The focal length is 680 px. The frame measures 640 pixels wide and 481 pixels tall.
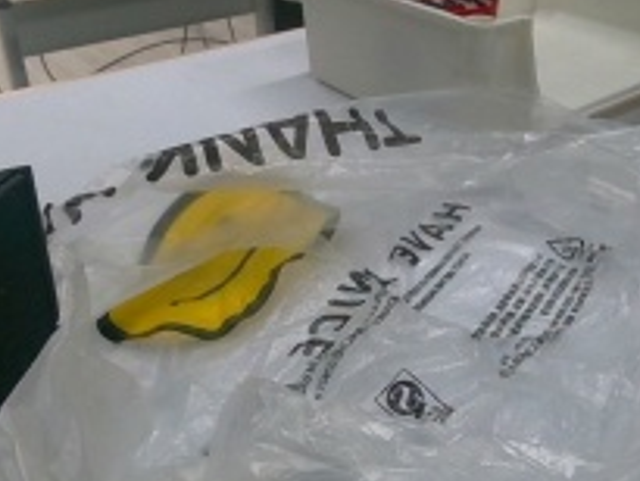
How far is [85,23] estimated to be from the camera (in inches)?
53.95

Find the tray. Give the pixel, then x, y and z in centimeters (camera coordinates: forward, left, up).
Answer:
(410,35), at (37.5, -5.1, 11.5)

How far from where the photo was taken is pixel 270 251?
0.280 meters

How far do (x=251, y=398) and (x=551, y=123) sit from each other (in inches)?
8.99

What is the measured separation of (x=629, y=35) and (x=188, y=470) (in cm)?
51.3

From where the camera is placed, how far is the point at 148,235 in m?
0.271

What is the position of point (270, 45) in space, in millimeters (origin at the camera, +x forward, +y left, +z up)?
(551, 41, 161)

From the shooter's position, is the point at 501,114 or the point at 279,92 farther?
the point at 279,92

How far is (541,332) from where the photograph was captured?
0.255m

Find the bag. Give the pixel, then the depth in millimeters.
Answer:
(457,348), 238 millimeters

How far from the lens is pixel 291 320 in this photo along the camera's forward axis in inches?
10.00

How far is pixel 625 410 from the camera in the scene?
0.221 meters

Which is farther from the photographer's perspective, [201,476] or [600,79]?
[600,79]

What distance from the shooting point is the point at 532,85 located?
0.355 meters

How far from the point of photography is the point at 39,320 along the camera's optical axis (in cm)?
9.1

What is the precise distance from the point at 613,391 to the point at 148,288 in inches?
6.79

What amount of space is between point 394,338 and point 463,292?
0.056 metres

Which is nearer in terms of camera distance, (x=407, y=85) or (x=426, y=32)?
(x=426, y=32)

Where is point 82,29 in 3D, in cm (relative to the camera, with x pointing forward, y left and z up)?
(137.4, 48.4, 43.1)
